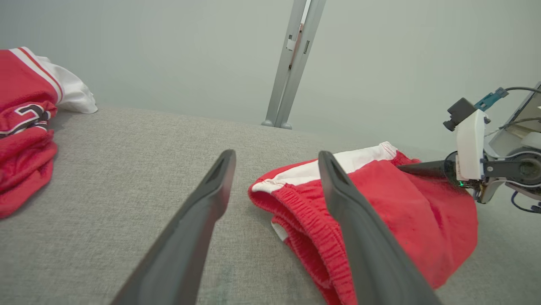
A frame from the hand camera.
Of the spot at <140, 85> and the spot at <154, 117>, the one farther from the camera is the spot at <140, 85>.
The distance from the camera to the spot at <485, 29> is 60.0 centimeters.
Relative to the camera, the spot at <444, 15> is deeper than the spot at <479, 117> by 34.6 centimeters.
